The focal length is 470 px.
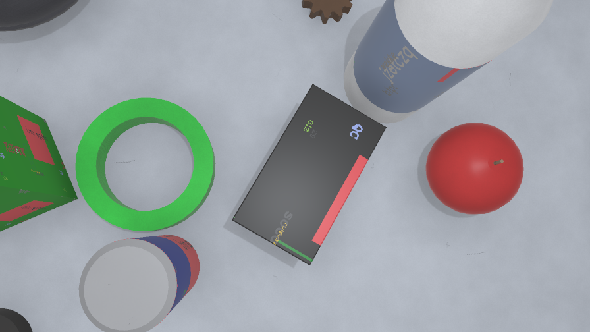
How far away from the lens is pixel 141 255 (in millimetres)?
262

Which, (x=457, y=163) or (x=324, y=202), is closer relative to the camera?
(x=324, y=202)

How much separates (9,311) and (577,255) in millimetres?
484

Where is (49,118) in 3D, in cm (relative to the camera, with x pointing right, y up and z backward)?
(-20.6, 4.0, -39.7)

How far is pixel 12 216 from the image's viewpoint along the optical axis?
35.1 cm

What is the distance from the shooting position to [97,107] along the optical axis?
15.84 inches

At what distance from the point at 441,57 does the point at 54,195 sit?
0.929 ft

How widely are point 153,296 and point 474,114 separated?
12.66 inches

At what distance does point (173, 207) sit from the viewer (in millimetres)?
375

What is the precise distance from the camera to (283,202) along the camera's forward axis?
330 millimetres

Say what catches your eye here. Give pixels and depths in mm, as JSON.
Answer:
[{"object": "can", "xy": [137, 282], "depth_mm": 260}, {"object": "box", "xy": [309, 174], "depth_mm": 334}]

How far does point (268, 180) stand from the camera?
1.086 feet

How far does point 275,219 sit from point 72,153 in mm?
191

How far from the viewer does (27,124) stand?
351mm

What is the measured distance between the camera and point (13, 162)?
0.980 ft

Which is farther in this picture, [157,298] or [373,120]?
[373,120]

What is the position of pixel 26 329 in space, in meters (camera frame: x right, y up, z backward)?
(-0.209, -0.127, -0.368)
